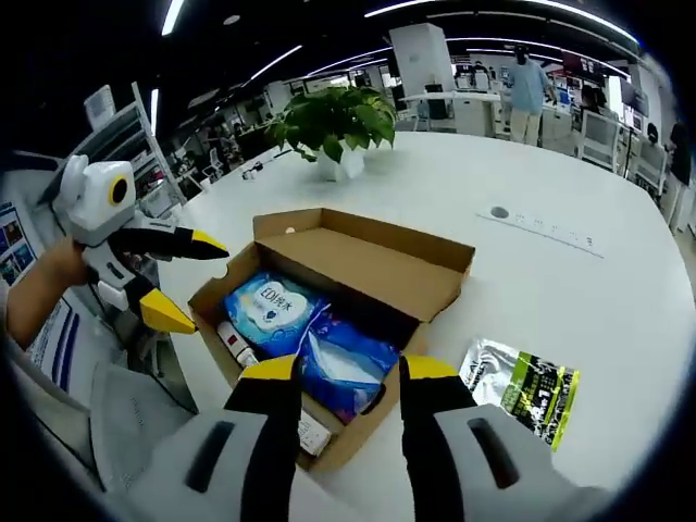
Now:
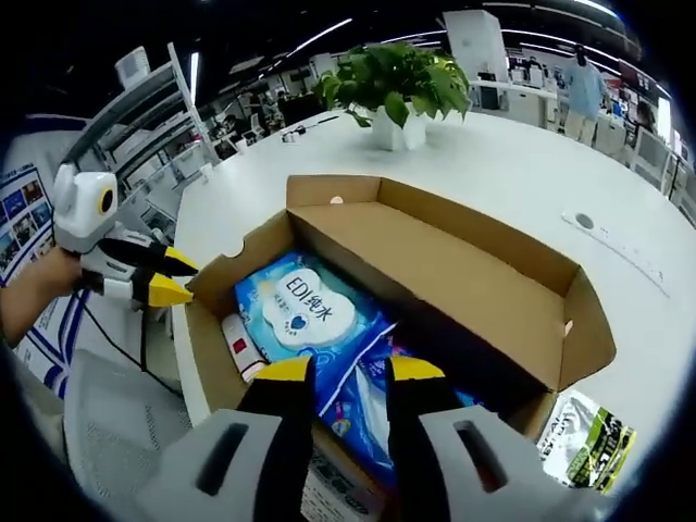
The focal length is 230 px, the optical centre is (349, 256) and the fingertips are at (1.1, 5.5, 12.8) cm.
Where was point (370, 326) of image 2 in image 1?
[315, 308]
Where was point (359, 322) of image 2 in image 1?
[310, 308]
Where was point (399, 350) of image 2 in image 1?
[337, 322]
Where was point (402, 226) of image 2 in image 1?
[340, 243]
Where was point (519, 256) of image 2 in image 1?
[429, 251]
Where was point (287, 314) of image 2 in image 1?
[263, 311]
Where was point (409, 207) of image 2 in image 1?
[344, 228]
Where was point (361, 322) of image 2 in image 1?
[312, 308]
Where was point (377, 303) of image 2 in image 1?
[320, 294]
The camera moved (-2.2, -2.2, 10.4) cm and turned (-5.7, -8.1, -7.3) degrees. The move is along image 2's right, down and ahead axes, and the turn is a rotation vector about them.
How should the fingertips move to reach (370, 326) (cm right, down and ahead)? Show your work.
Same point in image 1: (315, 308)
Lens distortion: small
Corrected for the turn = (315, 308) rotated by (5.7, 8.1, 7.3) degrees = (343, 281)
Disparity in y = 281 - 326 = -45 px
Pixels from centre = 281 - 256 = 25 px
Depth = (focal length * move down - pixels from centre * move ahead) / disparity = (230 * (-2.2) - 25 * 10.4) / (-45) = (-506 - 260) / (-45) = -766 / (-45) = 17.0 cm
Right of the camera = (x - centre x) * depth / focal length = (370 - 349) * 17.0 / 230 = 1.6 cm
Down from the camera = (y - centre y) * depth / focal length = (326 - 256) * 17.0 / 230 = 5.2 cm
Offset = (right, down, depth) - fingertips = (1.6, 5.2, 17.0) - (1.1, 5.5, 12.8) = (0.5, -0.3, 4.2) cm
If I closed now, would that point be between the fingertips? no
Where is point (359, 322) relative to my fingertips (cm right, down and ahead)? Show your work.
Same point in image 1: (310, 308)
Lens distortion: small
Corrected for the turn = (310, 308) rotated by (5.7, 8.1, 7.3) degrees = (339, 281)
Disparity in y = 281 - 322 = -41 px
Pixels from centre = 281 - 256 = 25 px
Depth = (focal length * move down - pixels from centre * move ahead) / disparity = (230 * (-2.2) - 25 * 10.4) / (-41) = (-506 - 260) / (-41) = -766 / (-41) = 18.7 cm
Right of the camera: about 0.9 cm
Down from the camera: about 5.5 cm
Offset = (right, down, depth) - fingertips = (0.9, 5.5, 18.7) - (1.1, 5.5, 12.8) = (-0.2, 0.0, 5.9) cm
If I closed now, would that point be between the fingertips? no
